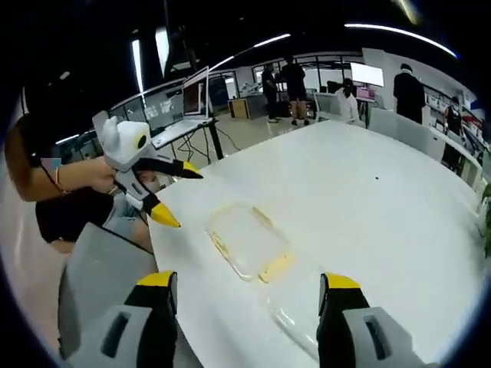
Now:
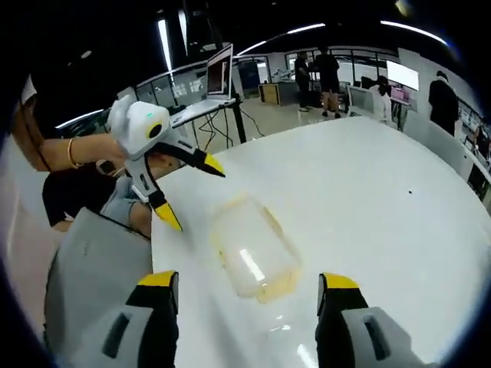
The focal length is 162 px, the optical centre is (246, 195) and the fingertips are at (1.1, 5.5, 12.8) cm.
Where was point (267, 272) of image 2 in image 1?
[264, 258]
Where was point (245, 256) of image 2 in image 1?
[243, 248]
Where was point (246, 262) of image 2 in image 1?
[245, 253]
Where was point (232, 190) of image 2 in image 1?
[222, 197]
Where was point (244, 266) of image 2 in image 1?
[244, 256]
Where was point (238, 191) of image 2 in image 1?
[226, 198]
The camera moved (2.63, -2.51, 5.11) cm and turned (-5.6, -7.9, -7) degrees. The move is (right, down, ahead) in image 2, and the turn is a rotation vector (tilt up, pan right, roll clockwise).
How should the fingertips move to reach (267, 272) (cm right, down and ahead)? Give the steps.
Match in image 1: (264, 258)
Lens distortion: too large to triangulate
Estimated depth: about 21.4 cm
Right of the camera: about 3.0 cm
Down from the camera: about 11.1 cm
Offset = (right, down, depth) - fingertips = (3.0, 11.1, 21.4) - (1.1, 5.5, 12.8) = (1.9, 5.6, 8.6) cm
Between the fingers? no
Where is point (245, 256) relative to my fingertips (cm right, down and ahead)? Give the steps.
Match in image 1: (243, 248)
Lens distortion: small
Without the rotation = (243, 248) rotated by (5.6, 7.9, 7) degrees = (260, 232)
Disparity in y = 232 - 256 = -24 px
Pixels from centre = 232 - 195 = 37 px
Depth = (focal length * move down - pixels from centre * move ahead) / disparity = (162 * (-2.51) - 37 * 5.11) / (-24) = (-406.62 - 189.07) / (-24) = -595.69 / (-24) = 24.8 cm
Right of the camera: about -0.3 cm
Down from the camera: about 9.8 cm
Offset = (right, down, depth) - fingertips = (-0.3, 9.8, 24.8) - (1.1, 5.5, 12.8) = (-1.4, 4.3, 12.0) cm
Between the fingers? no
